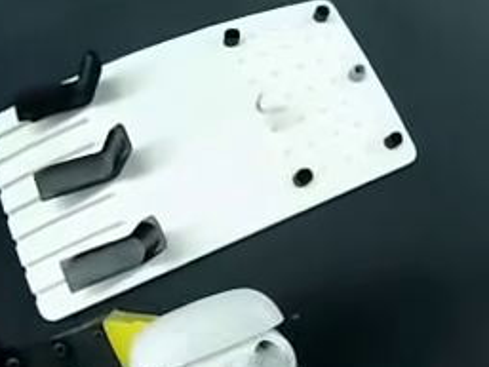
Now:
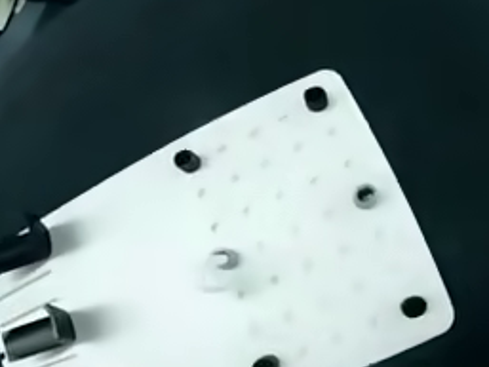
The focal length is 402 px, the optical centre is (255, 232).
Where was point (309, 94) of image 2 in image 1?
[318, 9]
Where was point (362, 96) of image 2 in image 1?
[346, 18]
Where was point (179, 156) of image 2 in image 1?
[228, 33]
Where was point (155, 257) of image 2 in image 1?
[202, 102]
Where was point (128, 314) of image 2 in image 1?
[176, 147]
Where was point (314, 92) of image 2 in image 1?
[322, 9]
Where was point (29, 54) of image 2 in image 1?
out of view
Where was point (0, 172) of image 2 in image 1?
[12, 44]
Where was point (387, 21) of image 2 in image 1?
out of view
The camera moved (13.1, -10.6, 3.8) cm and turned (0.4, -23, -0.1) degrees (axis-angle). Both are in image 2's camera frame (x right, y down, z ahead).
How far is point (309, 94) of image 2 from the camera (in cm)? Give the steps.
In image 1: (318, 9)
Lens distortion: too large to triangulate
Estimated depth ~ 21.0 cm
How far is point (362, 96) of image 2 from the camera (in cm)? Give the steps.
In image 1: (346, 18)
Lens distortion: too large to triangulate
Estimated depth ~ 21.8 cm
